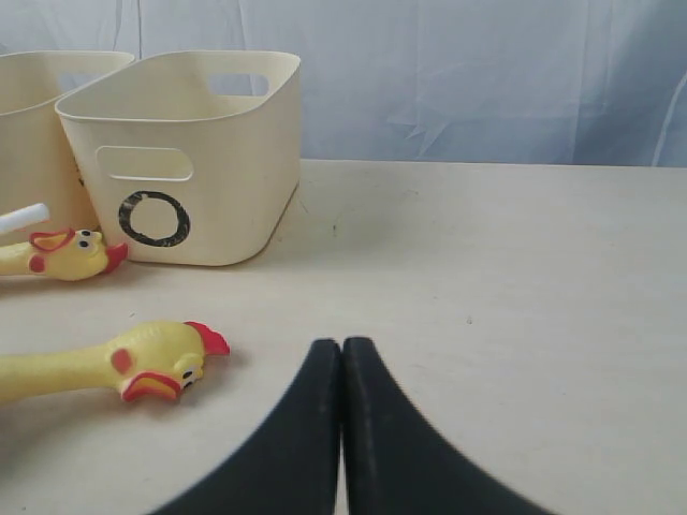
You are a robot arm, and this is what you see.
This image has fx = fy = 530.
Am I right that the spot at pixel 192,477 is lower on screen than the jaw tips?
Yes

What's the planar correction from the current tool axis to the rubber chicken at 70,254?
Left by 22 cm, down by 10 cm

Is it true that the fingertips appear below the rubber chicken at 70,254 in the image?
Yes

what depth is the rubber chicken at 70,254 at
45 cm

